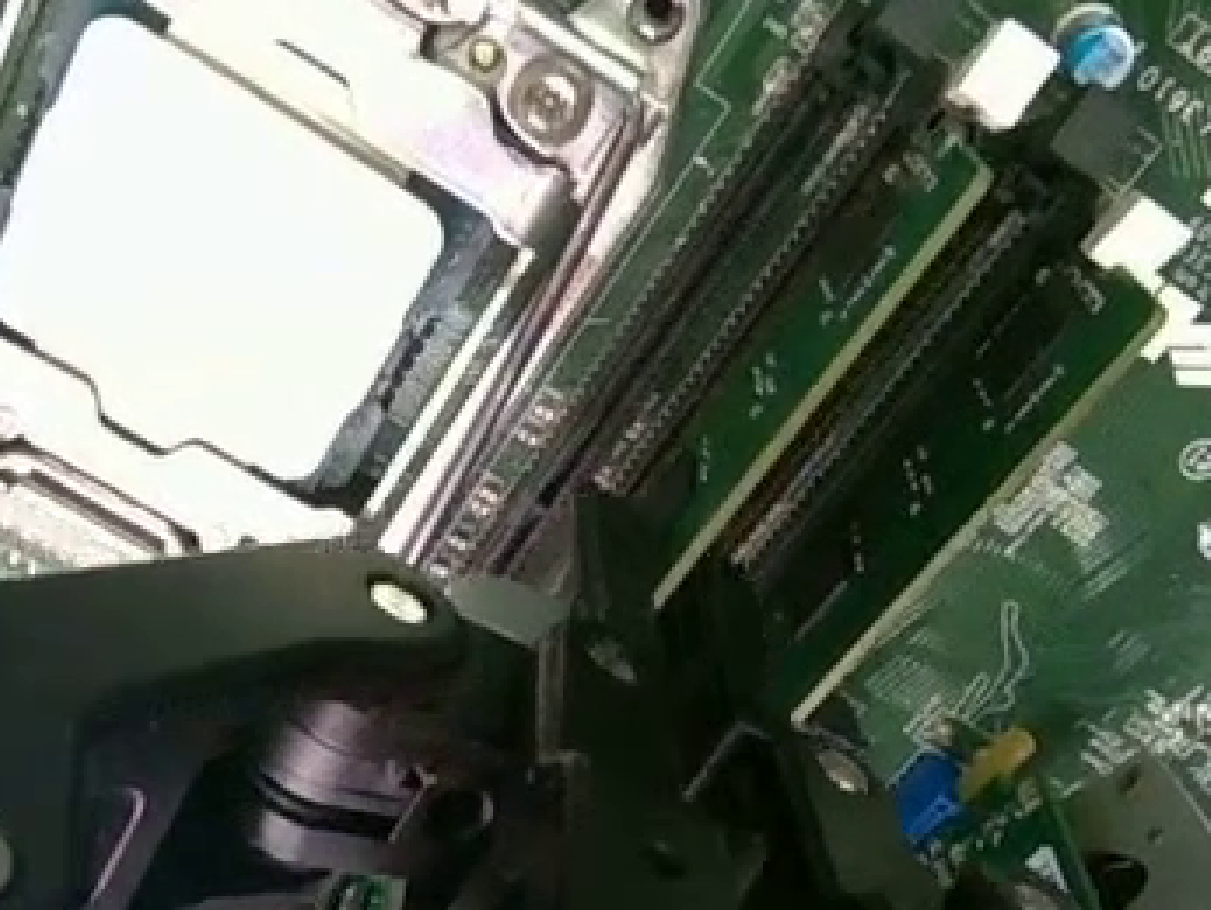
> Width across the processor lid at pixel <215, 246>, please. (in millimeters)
44 mm, roughly.
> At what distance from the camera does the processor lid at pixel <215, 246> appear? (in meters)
Looks like 0.152 m.
